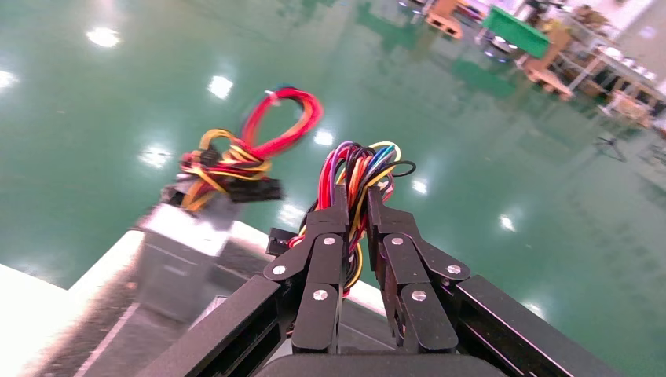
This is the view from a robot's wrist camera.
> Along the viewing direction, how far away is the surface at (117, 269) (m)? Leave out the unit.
0.35
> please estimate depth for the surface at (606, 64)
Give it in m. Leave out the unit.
5.87
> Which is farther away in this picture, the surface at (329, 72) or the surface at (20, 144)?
surface at (329, 72)
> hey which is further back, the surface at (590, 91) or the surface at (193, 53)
surface at (590, 91)
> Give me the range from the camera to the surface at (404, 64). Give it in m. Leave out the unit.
3.61
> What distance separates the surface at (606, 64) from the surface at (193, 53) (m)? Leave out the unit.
6.83
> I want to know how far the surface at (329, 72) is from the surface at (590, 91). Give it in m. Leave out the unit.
5.82
